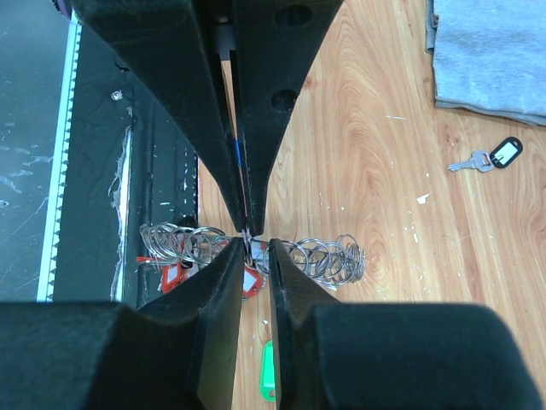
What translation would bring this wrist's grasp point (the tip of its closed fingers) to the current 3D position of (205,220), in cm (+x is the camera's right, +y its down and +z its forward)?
(-5.4, -0.3, 15.7)

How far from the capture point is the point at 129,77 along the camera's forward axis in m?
0.330

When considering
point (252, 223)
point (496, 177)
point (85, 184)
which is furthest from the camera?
point (496, 177)

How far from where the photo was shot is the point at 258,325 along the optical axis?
28.9cm

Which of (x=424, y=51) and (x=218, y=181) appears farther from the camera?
(x=424, y=51)

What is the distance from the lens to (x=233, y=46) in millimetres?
86

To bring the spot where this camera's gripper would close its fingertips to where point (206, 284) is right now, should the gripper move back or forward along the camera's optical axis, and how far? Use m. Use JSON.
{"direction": "back", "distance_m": 0.058}

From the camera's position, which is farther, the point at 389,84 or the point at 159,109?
the point at 389,84

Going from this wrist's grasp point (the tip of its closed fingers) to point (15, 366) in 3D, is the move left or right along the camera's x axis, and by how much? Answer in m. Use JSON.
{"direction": "left", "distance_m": 0.017}

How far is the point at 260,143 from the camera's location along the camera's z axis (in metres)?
0.111

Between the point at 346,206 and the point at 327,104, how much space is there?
11.2 centimetres

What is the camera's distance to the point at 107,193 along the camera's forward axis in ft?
0.982

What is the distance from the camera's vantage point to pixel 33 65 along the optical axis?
32.3cm

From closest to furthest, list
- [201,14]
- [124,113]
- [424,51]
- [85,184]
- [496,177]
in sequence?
[201,14]
[85,184]
[124,113]
[496,177]
[424,51]

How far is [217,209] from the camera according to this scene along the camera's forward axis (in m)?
0.311

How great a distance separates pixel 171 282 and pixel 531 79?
426 mm

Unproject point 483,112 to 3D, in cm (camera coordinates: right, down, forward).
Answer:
(23.8, -10.1, 36.7)

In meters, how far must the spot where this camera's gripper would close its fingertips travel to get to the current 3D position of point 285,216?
0.169

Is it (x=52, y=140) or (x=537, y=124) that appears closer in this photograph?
(x=52, y=140)

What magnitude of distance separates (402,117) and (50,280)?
1.231 ft

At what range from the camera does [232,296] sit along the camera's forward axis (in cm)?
9.9

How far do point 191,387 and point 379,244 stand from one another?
0.287m

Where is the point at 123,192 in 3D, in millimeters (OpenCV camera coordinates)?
(-134, -9, 302)

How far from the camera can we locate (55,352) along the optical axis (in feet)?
0.100

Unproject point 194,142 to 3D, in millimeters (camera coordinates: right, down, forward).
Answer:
(-24, -20, 107)

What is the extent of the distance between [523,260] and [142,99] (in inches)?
16.41

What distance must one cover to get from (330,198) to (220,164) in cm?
22.4
